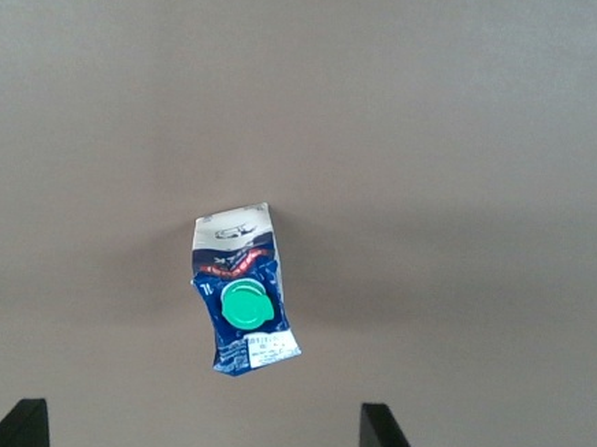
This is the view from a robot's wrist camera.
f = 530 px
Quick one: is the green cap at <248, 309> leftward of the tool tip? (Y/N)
N
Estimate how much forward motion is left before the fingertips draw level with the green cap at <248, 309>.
19.0 centimetres.
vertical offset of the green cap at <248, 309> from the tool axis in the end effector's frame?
Down: 2.0 centimetres.
